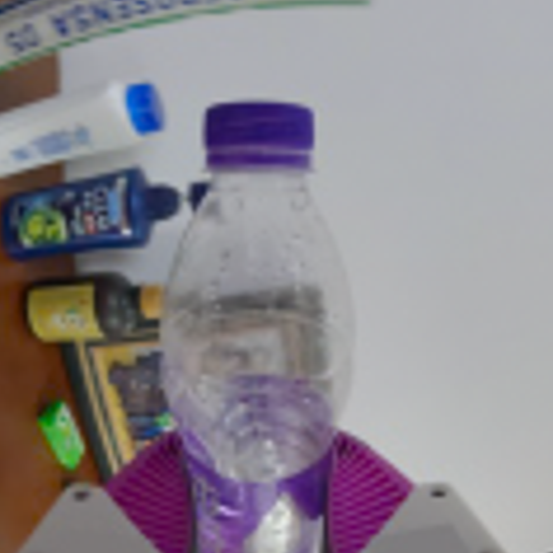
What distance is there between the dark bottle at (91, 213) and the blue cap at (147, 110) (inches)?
4.4
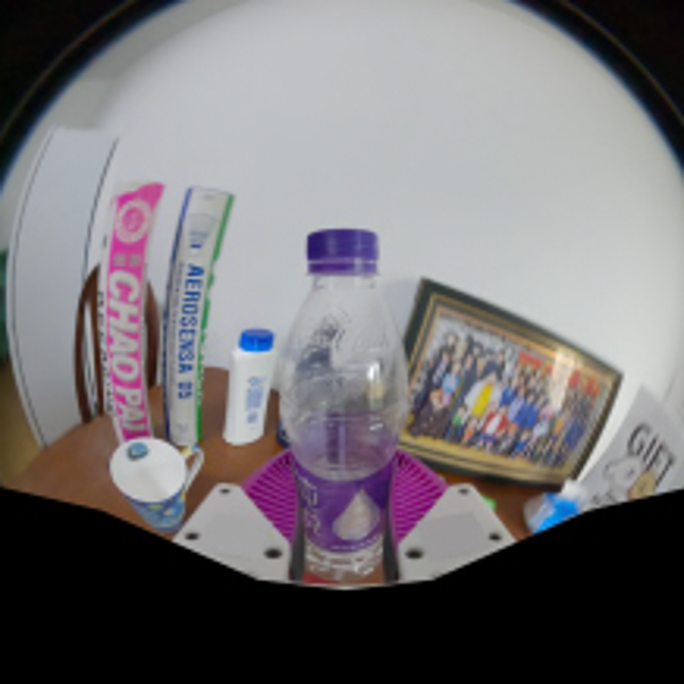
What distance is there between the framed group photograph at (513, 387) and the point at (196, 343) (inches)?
21.9
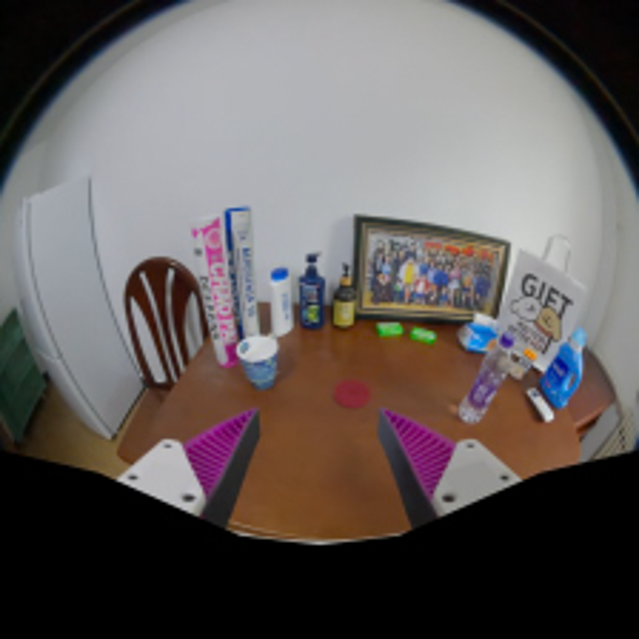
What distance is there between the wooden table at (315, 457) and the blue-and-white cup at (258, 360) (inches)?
8.9
